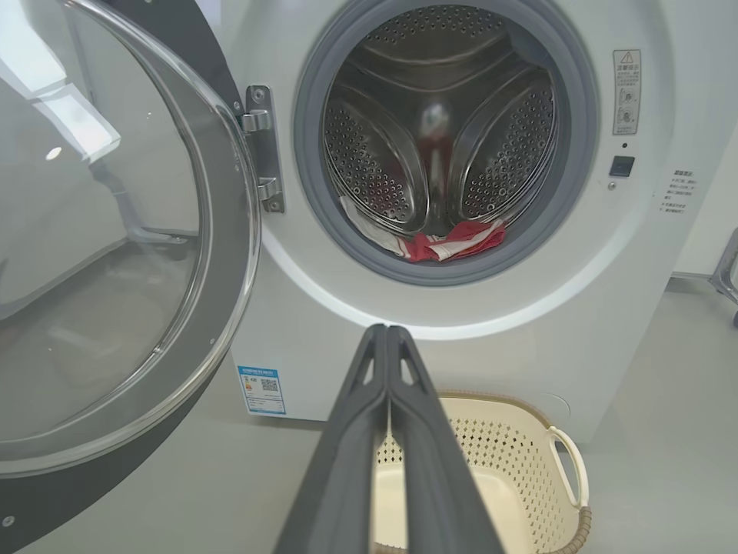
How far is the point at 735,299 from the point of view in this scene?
88.9 cm

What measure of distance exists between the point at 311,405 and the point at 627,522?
0.47 m

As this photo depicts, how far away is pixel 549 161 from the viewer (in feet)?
1.32

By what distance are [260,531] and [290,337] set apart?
24.9 cm

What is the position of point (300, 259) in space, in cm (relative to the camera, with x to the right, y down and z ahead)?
(-8.5, -2.1, 47.3)

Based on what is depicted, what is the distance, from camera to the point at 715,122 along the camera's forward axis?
324 mm

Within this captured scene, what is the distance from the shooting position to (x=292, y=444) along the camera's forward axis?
1.981 feet

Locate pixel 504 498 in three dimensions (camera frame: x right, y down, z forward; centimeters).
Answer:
(18.6, 30.4, 51.3)

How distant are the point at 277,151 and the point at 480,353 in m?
0.35

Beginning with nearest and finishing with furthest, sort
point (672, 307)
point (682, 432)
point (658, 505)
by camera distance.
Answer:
point (658, 505)
point (682, 432)
point (672, 307)

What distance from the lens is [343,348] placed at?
1.700 ft

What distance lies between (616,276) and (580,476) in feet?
0.73

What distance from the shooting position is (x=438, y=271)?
18.25 inches

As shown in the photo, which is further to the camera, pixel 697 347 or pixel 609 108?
pixel 697 347

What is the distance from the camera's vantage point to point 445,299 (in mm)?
478

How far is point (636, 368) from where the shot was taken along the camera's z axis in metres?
0.75

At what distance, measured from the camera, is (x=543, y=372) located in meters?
0.50

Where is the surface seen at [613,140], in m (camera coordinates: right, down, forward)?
(0.242, -0.135, 0.357)

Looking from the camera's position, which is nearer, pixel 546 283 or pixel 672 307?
pixel 546 283

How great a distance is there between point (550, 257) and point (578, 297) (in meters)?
0.06

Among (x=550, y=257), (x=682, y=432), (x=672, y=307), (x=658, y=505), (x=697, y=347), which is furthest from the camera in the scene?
(x=672, y=307)

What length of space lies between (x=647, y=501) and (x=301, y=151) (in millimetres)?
663

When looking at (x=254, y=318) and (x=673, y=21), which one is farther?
(x=254, y=318)
